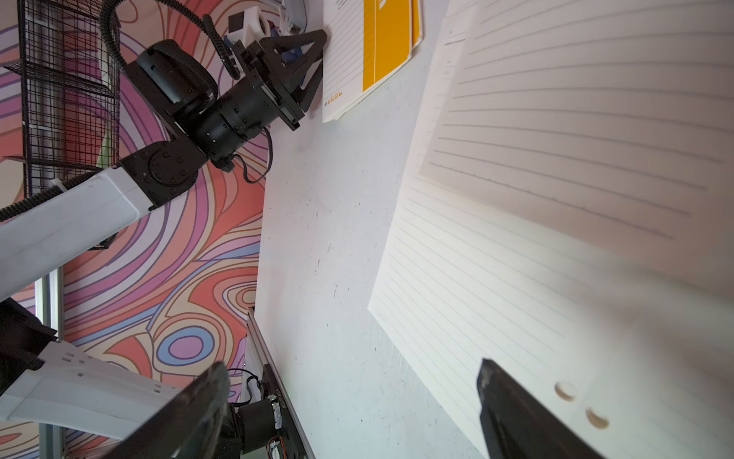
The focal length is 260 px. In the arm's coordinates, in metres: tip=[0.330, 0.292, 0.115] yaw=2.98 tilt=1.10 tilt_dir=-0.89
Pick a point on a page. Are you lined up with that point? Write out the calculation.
Page: pixel (585, 134)
Going straight down, the gripper lands at: (498, 340)
Error right in the picture ≈ 0.052 m
Error up in the picture ≈ 0.096 m
Picture right, in the arm's axes = (cos(yaw), sin(yaw)) = (cos(2.98), sin(2.98)) = (-0.987, 0.161)
Picture up, in the arm's axes = (-sin(yaw), cos(yaw)) = (-0.161, -0.987)
Move = error right * picture right + error up * picture up = 0.052 * (-0.987, 0.161) + 0.096 * (-0.161, -0.987) = (-0.067, -0.086) m
Goal = tip + move = (0.330, 0.292) + (-0.067, -0.086) = (0.263, 0.206) m
Distance to move = sqrt((-0.067)^2 + (-0.086)^2) = 0.109 m
Lined up (within 0.02 m)? 0.109 >= 0.02, so no
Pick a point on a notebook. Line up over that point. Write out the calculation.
Notebook: pixel (610, 338)
Going straight down, the gripper lands at: (498, 340)
Error right in the picture ≈ 0.049 m
Error up in the picture ≈ 0.010 m
Picture right, in the arm's axes = (cos(yaw), sin(yaw)) = (cos(2.98), sin(2.98)) = (-0.987, 0.161)
Picture up, in the arm's axes = (-sin(yaw), cos(yaw)) = (-0.161, -0.987)
Move = error right * picture right + error up * picture up = 0.049 * (-0.987, 0.161) + 0.010 * (-0.161, -0.987) = (-0.050, -0.002) m
Goal = tip + move = (0.330, 0.292) + (-0.050, -0.002) = (0.280, 0.290) m
Distance to move = sqrt((-0.050)^2 + (-0.002)^2) = 0.050 m
Lined up before moving (within 0.02 m)? 0.050 >= 0.02, so no
